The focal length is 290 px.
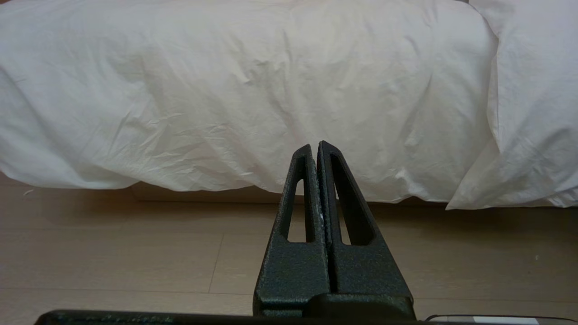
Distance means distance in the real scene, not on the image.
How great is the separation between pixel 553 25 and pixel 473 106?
7.47 inches

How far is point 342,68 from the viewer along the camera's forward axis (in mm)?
631

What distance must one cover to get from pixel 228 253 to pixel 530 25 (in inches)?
34.74

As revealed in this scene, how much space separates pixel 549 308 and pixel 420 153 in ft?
1.700

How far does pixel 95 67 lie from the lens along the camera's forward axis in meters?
0.646

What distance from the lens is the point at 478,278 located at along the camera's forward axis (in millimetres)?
792

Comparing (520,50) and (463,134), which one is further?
(463,134)

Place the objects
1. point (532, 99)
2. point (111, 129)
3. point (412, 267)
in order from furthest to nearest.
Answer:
point (412, 267) > point (111, 129) > point (532, 99)

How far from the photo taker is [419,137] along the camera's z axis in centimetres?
67.0

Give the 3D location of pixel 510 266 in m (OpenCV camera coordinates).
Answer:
(0.614, 0.281, 0.815)

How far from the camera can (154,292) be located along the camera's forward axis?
776 mm

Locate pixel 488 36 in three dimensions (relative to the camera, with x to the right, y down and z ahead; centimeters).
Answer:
(41.1, -26.9, 60.4)

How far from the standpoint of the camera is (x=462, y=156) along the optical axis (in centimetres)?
67.3

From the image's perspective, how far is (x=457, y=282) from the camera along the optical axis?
78.5cm

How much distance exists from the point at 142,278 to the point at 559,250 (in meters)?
1.194

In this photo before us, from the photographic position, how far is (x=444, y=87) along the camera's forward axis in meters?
0.624

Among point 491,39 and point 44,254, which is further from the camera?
point 44,254

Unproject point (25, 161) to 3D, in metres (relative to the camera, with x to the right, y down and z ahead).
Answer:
(-0.616, -0.011, 0.677)

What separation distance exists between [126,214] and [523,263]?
47.90 inches

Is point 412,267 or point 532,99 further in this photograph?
point 412,267

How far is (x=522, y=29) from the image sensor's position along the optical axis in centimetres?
56.3

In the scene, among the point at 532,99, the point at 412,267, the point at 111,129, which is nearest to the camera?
the point at 532,99

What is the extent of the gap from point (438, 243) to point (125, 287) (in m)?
0.898
